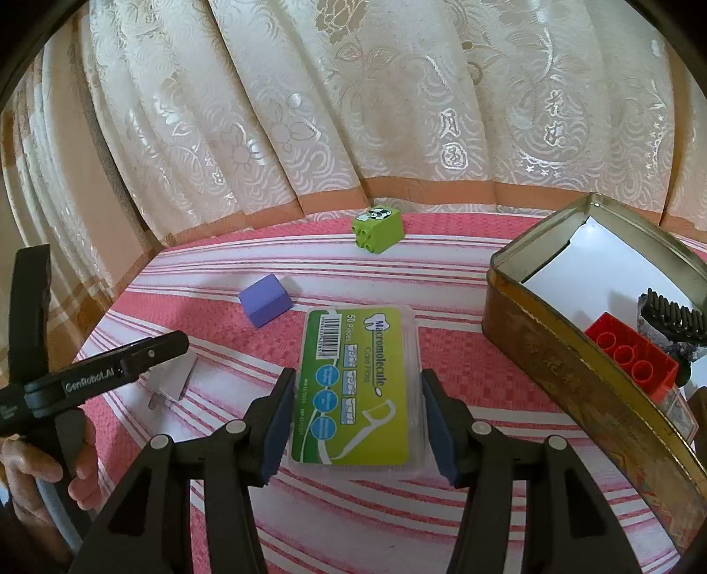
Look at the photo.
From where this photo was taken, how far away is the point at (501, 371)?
~14.4 centimetres
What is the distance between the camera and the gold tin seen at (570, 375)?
~10.0 centimetres
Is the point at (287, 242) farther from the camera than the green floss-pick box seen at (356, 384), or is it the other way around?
the point at (287, 242)
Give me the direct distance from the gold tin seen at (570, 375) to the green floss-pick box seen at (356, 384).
~10.6 centimetres
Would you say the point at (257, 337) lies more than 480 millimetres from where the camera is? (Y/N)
N
